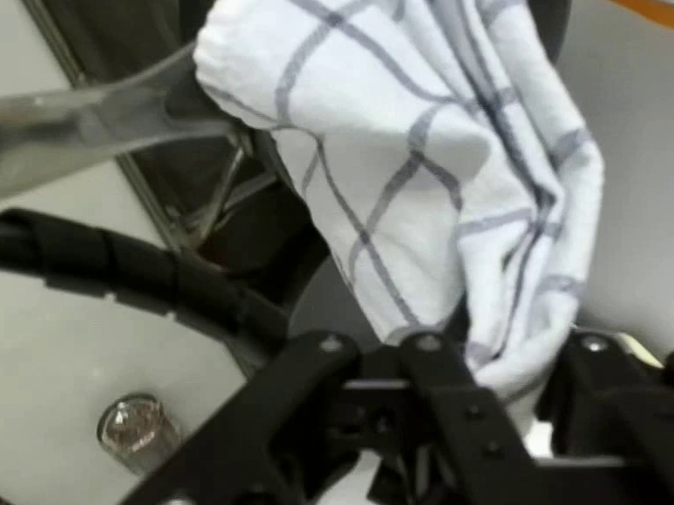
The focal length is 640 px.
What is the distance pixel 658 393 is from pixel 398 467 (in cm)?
5.0

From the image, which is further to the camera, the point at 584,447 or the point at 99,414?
the point at 99,414

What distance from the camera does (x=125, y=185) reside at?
14.32 inches

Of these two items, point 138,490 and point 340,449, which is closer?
point 138,490

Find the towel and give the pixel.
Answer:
[398,152]

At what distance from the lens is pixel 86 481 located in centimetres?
44.8

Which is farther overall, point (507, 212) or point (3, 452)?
point (3, 452)

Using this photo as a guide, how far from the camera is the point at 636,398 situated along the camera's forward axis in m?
0.10

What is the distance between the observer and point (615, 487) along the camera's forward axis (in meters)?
0.09

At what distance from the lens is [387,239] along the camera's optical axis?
0.536ft

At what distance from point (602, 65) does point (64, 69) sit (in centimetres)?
32.1

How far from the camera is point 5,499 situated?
1.360 ft

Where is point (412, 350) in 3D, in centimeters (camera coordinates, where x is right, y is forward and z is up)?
(1.6, 12.9, -2.0)

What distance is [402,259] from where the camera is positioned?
0.16 meters

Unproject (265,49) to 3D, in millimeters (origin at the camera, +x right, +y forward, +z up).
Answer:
(-17, 155, 49)

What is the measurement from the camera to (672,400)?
0.10 meters

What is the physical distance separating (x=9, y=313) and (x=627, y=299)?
17.51 inches

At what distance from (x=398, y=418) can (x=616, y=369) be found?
4.3 cm
